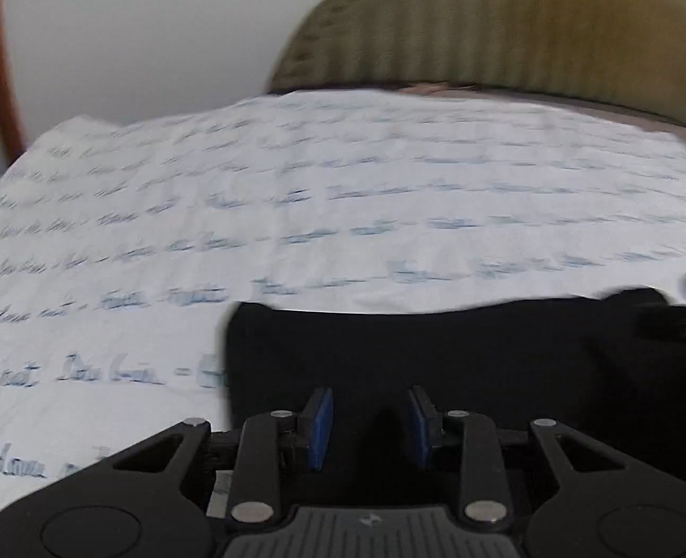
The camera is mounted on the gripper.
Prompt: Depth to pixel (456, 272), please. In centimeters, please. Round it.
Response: 27 centimeters

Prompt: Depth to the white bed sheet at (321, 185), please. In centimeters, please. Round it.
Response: 38 centimeters

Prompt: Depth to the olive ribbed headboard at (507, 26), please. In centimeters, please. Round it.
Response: 86 centimeters

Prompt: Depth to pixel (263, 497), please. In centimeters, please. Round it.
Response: 6 centimeters

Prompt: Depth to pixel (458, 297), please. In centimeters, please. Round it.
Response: 25 centimeters

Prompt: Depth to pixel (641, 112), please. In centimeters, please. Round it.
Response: 105 centimeters

